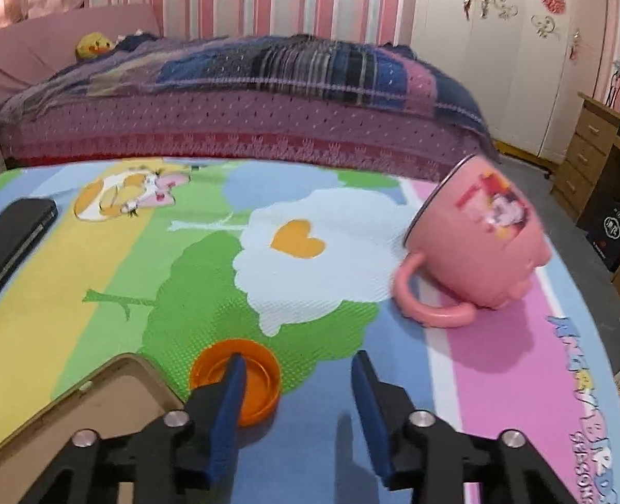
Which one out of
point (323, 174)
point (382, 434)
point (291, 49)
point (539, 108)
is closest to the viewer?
point (382, 434)

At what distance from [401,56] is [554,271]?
1.29 meters

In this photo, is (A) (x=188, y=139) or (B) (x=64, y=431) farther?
(A) (x=188, y=139)

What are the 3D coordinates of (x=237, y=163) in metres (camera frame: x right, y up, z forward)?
(-0.065, 0.080, 0.275)

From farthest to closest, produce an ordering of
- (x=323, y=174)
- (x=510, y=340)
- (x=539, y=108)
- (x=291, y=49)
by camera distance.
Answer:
1. (x=539, y=108)
2. (x=291, y=49)
3. (x=323, y=174)
4. (x=510, y=340)

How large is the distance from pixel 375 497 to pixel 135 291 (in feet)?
0.55

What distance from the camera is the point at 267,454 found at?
110mm

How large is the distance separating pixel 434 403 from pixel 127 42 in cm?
265.6

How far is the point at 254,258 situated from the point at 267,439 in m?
0.11

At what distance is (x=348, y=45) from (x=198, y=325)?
1466 mm

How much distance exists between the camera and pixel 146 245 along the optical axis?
7.71 inches

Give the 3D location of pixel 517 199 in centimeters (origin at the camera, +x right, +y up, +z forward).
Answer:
(11.3, 3.0, 14.6)

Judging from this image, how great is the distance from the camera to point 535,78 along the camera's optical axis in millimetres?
1613

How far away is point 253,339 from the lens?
15.2 centimetres

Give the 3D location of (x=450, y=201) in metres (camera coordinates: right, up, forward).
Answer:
(0.071, 0.027, 0.150)

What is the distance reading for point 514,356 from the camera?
0.15 m

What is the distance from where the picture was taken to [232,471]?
0.10 meters

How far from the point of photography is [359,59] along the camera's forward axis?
817 millimetres

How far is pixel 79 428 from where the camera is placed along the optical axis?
100 millimetres

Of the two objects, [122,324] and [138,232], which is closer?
[122,324]

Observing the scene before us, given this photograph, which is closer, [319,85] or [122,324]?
[122,324]

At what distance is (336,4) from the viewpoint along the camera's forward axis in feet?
6.73

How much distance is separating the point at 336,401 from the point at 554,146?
2758mm
